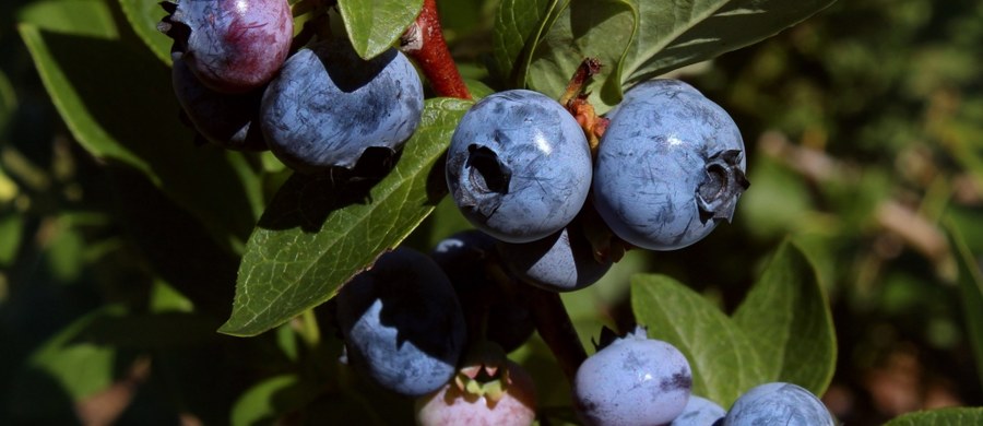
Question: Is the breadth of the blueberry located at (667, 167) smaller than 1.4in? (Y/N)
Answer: Y

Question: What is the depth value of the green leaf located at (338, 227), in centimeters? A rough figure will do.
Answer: 16cm

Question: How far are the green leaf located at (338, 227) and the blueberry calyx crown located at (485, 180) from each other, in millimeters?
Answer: 20mm

